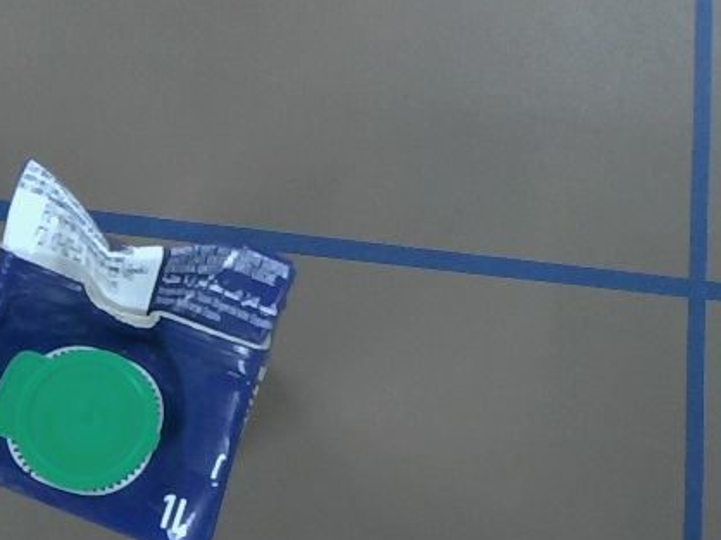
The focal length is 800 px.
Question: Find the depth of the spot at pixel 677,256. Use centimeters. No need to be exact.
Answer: 43 cm

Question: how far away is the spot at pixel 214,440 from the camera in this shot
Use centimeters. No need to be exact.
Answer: 18 cm

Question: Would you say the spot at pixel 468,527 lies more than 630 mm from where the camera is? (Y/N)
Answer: N

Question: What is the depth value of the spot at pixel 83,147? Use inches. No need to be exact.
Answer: 15 in

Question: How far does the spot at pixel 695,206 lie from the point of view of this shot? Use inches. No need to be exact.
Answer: 17 in

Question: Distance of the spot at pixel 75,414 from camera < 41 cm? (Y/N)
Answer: Y

